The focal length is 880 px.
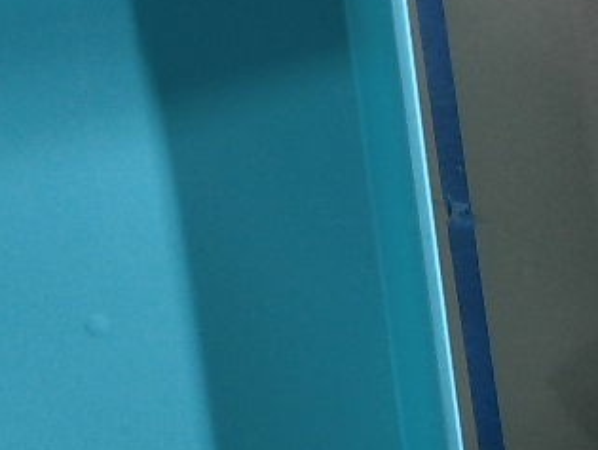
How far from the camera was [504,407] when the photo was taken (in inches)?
13.31

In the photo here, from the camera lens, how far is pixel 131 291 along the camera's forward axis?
0.34 meters

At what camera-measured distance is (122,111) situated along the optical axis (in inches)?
13.16

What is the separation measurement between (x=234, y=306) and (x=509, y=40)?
14.4cm

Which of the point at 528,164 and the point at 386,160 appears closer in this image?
the point at 386,160

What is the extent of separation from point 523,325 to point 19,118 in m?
0.21

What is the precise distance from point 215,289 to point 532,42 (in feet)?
0.49

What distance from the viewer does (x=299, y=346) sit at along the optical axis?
0.34 meters

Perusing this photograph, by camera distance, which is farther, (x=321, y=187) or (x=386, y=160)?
(x=321, y=187)

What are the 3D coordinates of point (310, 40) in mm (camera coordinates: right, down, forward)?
(4, -68, 331)

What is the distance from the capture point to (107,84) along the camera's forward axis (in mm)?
334

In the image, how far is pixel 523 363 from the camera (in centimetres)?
33.7

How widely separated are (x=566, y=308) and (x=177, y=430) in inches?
6.19

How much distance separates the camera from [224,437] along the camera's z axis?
34.2cm

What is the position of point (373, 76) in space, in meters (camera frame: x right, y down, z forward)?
(0.024, -0.048, 0.289)

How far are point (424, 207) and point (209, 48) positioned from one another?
0.14 m

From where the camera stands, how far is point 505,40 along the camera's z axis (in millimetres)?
329

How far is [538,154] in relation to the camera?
331 millimetres

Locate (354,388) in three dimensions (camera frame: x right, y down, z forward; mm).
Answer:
(21, 63, 339)

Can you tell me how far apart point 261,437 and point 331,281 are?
67mm
